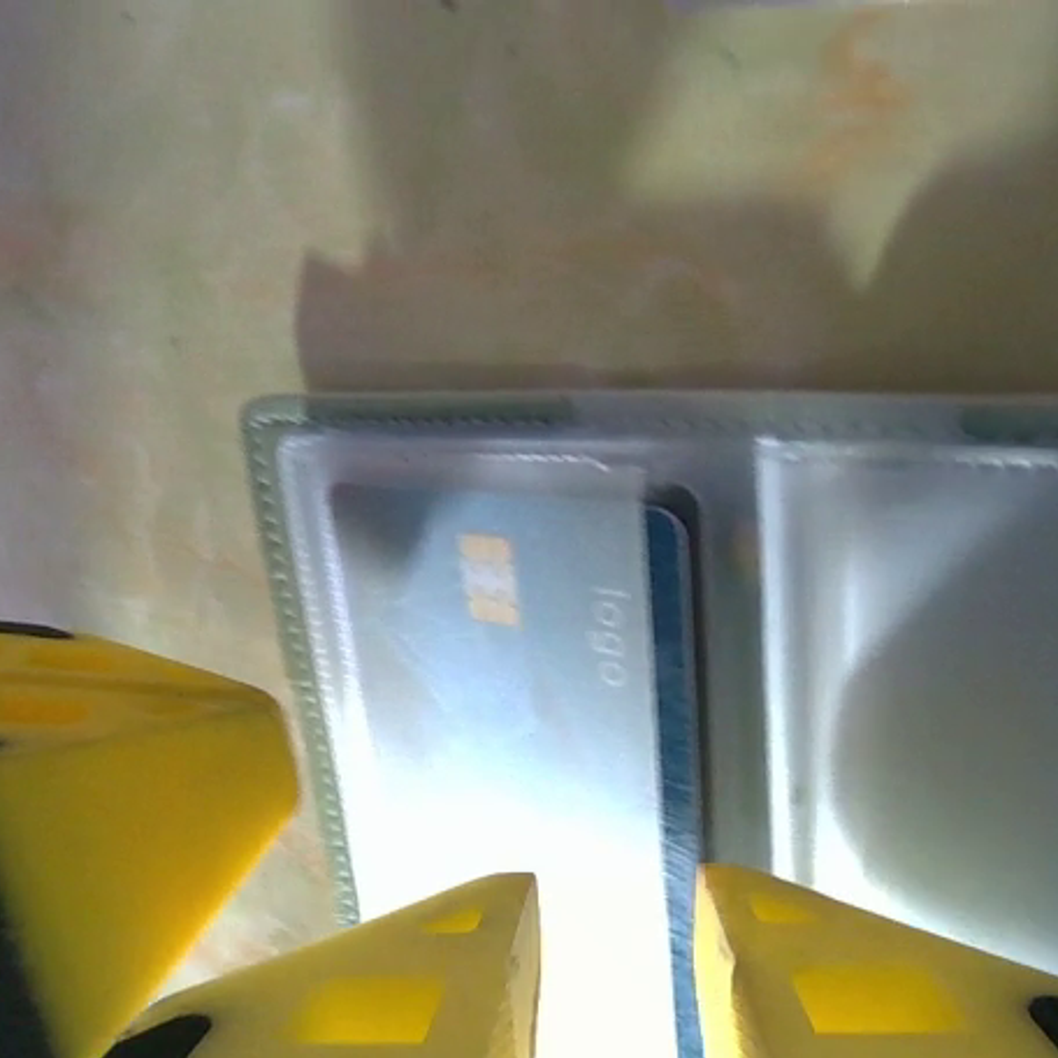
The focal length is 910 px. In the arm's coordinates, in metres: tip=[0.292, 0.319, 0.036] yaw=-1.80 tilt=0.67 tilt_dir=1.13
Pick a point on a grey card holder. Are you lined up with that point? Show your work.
Grey card holder: pixel (968, 667)
Where the gripper would land if lowered straight down: (709, 830)
Gap right in the picture ≈ 0.027 m
Gap up in the picture ≈ 0.027 m
Picture right, in the arm's axes = (cos(yaw), sin(yaw)) = (cos(-1.80), sin(-1.80)) = (-0.227, -0.974)
Picture up, in the arm's axes = (-sin(yaw), cos(yaw)) = (0.974, -0.227)
Move = gap right × picture right + gap up × picture up = 0.027 × (-0.227, -0.974) + 0.027 × (0.974, -0.227) = (0.020, -0.032) m
New position = tip + move = (0.292, 0.319) + (0.020, -0.032) = (0.312, 0.287) m
Length of the move = √(0.020² + (-0.032)²) = 0.038 m
Lined up (within 0.02 m)? 0.038 ≥ 0.02, so no
